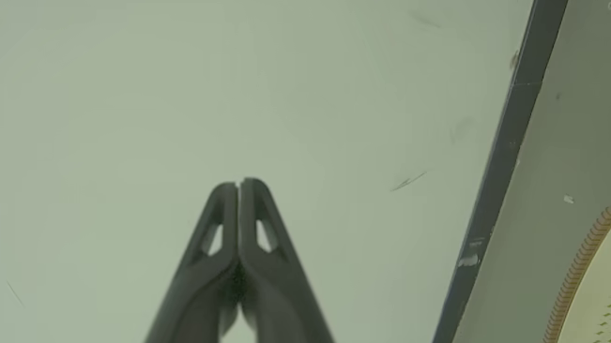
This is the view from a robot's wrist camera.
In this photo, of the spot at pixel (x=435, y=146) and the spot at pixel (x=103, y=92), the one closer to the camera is the spot at pixel (x=103, y=92).
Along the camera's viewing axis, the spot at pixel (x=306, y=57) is 57.0 cm out.
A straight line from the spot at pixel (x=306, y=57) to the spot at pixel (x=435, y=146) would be 26.6 cm long.
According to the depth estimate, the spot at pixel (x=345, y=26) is 56.1 cm from the camera.
